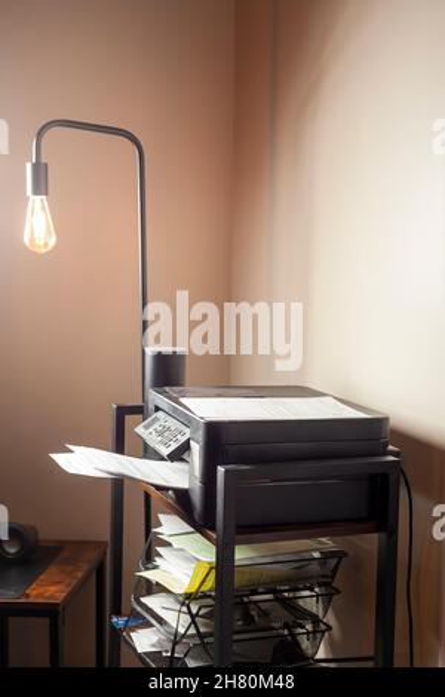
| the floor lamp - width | 0.26 meters. |
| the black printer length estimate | 0.42 meters. |
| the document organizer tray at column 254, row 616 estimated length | 0.36 meters. |
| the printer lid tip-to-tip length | 0.41 meters. |
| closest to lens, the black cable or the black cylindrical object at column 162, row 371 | The black cable. |
